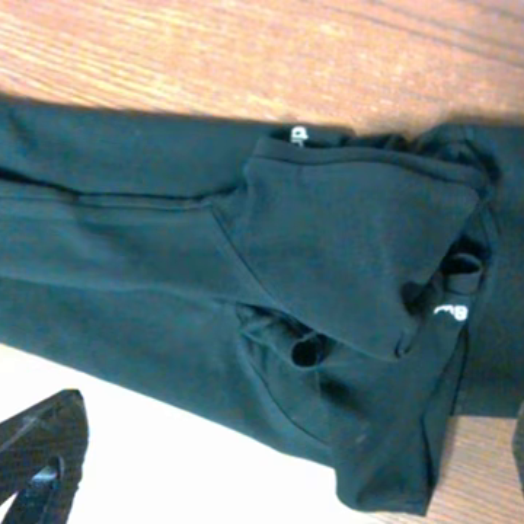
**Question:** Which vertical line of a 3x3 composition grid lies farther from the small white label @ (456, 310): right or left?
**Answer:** left

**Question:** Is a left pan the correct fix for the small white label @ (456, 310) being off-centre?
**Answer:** no

